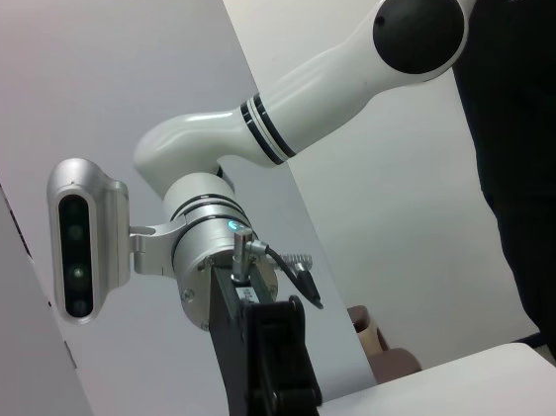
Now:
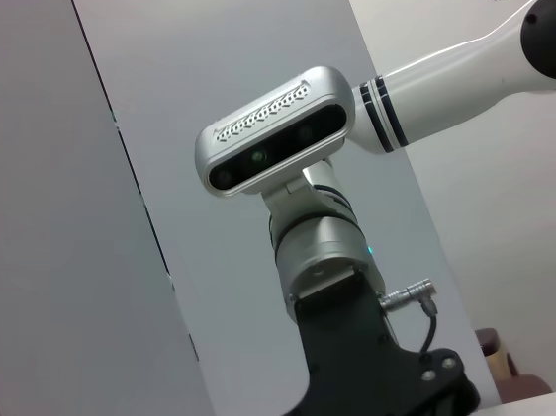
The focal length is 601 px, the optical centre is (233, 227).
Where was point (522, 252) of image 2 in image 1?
[387, 233]
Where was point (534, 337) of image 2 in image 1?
[400, 312]
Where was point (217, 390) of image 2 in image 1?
[97, 397]
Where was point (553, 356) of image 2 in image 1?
[417, 328]
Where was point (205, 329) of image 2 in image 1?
[82, 333]
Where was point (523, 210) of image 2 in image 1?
[387, 195]
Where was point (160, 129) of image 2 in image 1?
[22, 121]
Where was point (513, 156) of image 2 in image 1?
[376, 144]
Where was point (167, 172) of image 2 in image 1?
[32, 167]
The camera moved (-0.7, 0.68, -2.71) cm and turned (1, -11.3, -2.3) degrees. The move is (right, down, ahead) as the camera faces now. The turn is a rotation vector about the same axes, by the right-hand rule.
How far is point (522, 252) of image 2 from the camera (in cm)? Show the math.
Match in image 1: (387, 233)
Lens distortion: small
With the camera's turn undone = (387, 233) rotated by (-1, 11.3, 2.3) degrees = (521, 254)
Disparity in y = 254 - 252 = 2 px, too small to triangulate
Estimated depth ≈ 249.3 cm
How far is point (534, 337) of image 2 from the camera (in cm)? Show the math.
Match in image 1: (400, 312)
Lens distortion: small
With the camera's turn undone = (400, 312) rotated by (-1, 11.3, 2.3) degrees = (533, 340)
Disparity in y = 340 - 337 = 3 px, too small to triangulate
Estimated depth ≈ 250.2 cm
